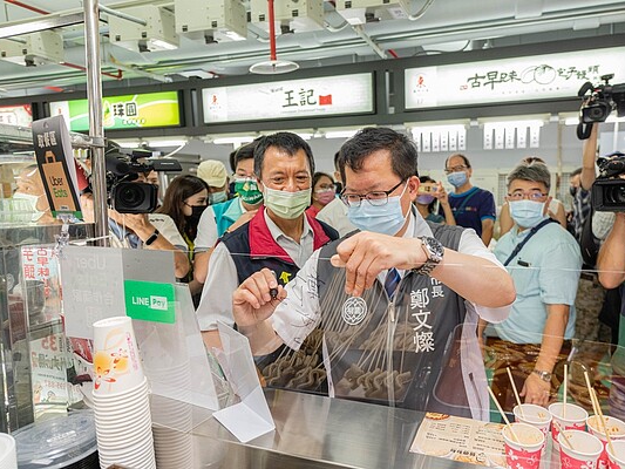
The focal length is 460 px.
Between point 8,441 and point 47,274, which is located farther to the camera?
point 47,274

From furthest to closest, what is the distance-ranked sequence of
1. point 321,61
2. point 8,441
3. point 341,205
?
point 321,61 > point 341,205 > point 8,441

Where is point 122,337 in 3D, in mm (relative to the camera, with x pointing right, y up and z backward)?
(-364, -197, -900)

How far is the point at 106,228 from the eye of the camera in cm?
122

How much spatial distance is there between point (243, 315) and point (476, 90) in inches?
130

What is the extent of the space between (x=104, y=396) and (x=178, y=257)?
0.31 m

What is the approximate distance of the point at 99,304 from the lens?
3.49 ft

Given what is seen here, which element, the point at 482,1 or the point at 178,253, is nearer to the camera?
the point at 178,253

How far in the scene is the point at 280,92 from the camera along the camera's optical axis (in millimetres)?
4375

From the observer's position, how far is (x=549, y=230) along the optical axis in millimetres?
2431

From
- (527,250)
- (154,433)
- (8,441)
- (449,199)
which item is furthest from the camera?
(449,199)

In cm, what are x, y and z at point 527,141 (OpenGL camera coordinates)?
(296, 129, -629)

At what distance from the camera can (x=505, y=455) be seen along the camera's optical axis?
0.87m

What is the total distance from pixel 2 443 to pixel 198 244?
7.04 ft

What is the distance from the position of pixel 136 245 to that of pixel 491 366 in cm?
193

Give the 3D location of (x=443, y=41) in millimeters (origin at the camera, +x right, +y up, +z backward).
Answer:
(1370, 2010, -4779)

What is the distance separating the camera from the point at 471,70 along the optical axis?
377 centimetres

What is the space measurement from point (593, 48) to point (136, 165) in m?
3.36

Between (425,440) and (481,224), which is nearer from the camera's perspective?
(425,440)

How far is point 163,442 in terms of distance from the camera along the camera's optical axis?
1.02 m

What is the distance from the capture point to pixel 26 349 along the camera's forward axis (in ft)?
3.47

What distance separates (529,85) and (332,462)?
3.53m

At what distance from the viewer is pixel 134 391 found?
0.89m
